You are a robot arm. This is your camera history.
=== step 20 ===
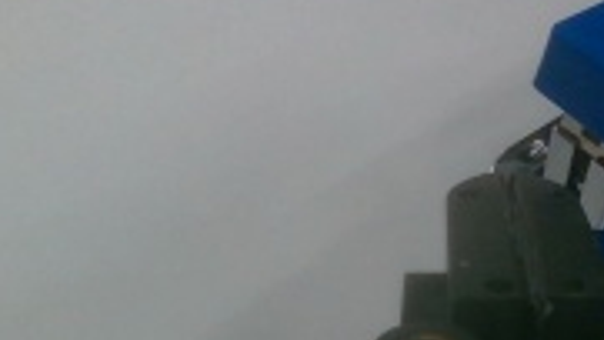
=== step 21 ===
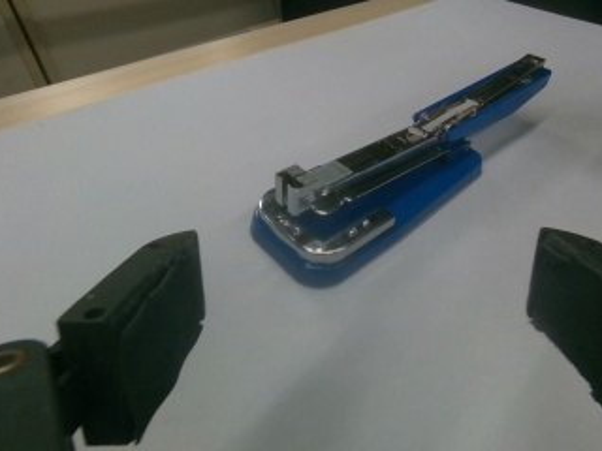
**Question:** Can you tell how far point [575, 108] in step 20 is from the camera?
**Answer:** around 104 millimetres

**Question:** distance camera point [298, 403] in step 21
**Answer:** around 142 millimetres

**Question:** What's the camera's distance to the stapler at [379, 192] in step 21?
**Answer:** around 195 millimetres

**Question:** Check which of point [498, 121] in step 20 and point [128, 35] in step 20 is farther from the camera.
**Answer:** point [128, 35] in step 20

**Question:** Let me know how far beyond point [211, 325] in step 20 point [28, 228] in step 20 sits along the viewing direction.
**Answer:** around 24 millimetres

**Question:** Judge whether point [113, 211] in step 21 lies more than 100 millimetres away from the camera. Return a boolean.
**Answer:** true

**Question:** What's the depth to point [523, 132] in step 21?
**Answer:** around 264 millimetres

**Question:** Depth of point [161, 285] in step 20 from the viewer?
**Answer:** around 159 millimetres

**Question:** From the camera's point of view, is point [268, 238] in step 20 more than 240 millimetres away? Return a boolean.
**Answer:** false

